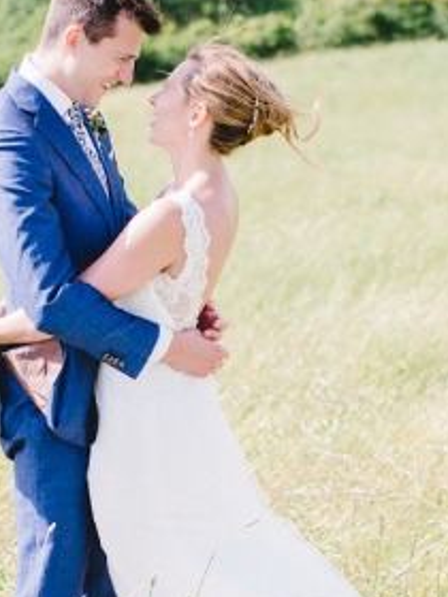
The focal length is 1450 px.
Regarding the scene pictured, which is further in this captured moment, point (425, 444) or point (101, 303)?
point (425, 444)

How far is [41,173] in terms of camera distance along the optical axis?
3.51 m

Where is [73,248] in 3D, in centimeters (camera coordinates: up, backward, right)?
(13, -365, -38)

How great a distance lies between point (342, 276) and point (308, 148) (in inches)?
433

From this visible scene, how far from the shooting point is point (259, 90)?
3698 millimetres

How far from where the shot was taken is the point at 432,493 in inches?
210

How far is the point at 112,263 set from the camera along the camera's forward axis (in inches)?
140

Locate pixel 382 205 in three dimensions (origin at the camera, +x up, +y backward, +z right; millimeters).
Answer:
(961, -15395, 1654)

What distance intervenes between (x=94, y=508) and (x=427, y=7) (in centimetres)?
4608

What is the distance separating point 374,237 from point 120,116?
1708cm

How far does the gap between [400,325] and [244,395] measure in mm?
2427

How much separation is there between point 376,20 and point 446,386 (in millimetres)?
41305

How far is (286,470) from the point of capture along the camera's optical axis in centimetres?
513

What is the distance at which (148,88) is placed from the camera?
38.1 metres

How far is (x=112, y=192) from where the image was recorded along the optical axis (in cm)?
380

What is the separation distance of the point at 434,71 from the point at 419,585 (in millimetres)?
29636

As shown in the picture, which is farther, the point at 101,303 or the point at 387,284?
the point at 387,284

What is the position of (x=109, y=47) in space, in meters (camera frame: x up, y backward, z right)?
(0.61, -3.62, -0.28)

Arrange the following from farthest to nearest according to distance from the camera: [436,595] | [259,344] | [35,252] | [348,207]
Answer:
[348,207] > [259,344] > [436,595] > [35,252]

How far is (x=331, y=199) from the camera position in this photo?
52.1ft

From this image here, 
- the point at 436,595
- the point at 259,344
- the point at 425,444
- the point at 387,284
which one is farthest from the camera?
the point at 387,284

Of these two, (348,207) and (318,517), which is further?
(348,207)

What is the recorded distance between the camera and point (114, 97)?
3457 cm
